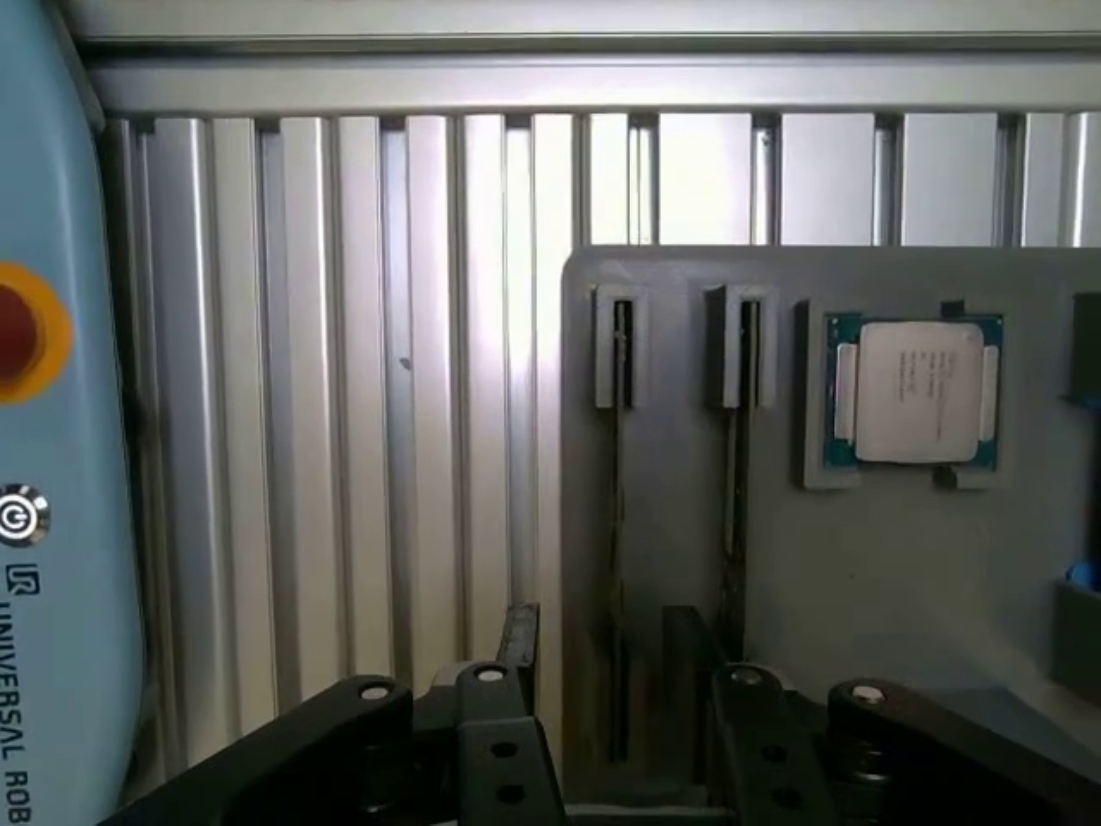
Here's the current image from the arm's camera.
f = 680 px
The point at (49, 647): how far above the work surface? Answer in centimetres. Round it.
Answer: about 4 cm
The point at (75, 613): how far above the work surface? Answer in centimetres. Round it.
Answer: about 4 cm
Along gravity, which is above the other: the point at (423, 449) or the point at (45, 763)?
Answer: the point at (45, 763)
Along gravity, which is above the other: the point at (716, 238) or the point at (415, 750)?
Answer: the point at (415, 750)
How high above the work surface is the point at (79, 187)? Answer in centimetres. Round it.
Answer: about 4 cm
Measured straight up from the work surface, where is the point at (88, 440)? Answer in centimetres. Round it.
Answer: about 4 cm
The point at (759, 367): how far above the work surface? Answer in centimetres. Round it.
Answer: about 3 cm
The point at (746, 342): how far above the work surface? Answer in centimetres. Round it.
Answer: about 3 cm
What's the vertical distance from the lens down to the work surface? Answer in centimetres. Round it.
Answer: about 22 cm
